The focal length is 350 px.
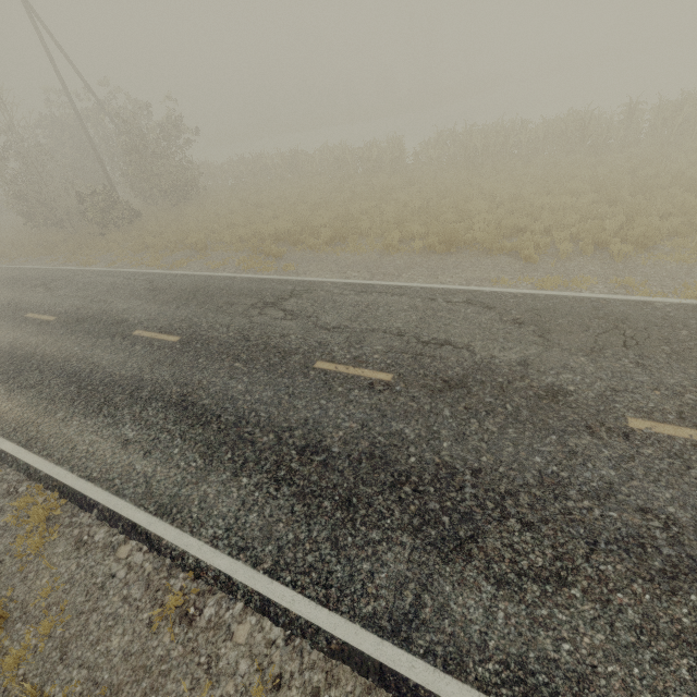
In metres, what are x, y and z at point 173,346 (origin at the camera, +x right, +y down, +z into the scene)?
(-4.31, -0.04, 8.60)

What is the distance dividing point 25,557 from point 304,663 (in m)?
4.61

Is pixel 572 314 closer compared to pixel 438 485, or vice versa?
pixel 438 485

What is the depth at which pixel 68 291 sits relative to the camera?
43.6 feet

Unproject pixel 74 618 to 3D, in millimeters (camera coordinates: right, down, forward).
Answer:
(-3448, 3393, 4387)

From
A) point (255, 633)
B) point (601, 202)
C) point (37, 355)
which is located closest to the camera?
point (255, 633)

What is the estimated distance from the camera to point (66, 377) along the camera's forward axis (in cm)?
844

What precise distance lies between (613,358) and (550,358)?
0.94 meters

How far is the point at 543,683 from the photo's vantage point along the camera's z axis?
3098 millimetres

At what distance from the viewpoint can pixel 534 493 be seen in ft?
14.1

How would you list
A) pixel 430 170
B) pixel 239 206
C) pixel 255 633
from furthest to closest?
pixel 239 206 → pixel 430 170 → pixel 255 633

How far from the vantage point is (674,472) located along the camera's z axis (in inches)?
165

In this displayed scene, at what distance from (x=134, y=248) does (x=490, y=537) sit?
18.3 metres

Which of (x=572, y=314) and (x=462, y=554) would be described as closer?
(x=462, y=554)

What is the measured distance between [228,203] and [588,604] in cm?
2266

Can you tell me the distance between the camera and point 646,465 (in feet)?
14.2

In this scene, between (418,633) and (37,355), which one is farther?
(37,355)

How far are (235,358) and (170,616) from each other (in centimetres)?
467

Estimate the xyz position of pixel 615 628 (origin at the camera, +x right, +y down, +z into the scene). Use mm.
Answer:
(2502, 2625, 3262)

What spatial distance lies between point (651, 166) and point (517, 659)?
16.5 m
